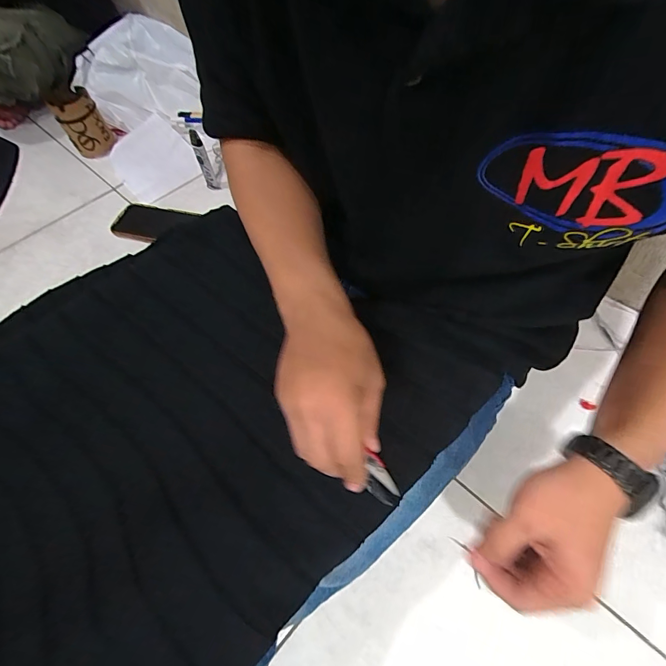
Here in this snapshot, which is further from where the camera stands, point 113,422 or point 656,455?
point 113,422

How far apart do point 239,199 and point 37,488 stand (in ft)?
1.315

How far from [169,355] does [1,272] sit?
48.1 cm

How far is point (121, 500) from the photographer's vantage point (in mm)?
367

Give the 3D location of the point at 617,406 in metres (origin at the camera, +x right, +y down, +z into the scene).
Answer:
(0.219, 0.057, 0.282)

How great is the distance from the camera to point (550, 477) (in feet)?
0.886

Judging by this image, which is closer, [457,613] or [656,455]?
[656,455]

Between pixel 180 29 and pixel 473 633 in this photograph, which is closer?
pixel 473 633

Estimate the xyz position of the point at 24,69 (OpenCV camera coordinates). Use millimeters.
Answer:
(-644, -549, 765)

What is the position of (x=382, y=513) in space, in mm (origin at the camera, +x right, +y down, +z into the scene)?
(42, 154, 311)

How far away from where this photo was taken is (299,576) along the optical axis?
0.298 m

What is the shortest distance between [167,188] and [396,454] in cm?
69.2

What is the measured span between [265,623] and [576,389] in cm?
46.6

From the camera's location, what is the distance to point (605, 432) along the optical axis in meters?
0.272

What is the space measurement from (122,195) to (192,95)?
31.0 centimetres

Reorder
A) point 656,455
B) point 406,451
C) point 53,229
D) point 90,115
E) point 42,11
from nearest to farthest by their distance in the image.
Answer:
point 656,455 < point 406,451 < point 53,229 < point 90,115 < point 42,11

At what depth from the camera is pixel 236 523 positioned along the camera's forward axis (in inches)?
13.09

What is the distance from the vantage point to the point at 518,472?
451 mm

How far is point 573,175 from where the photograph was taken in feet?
0.629

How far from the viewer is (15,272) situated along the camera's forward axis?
0.638m

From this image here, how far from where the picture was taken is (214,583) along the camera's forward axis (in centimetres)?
30.4

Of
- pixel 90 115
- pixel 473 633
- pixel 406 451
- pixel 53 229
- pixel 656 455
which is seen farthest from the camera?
pixel 90 115

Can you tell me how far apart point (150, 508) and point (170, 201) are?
0.581 meters
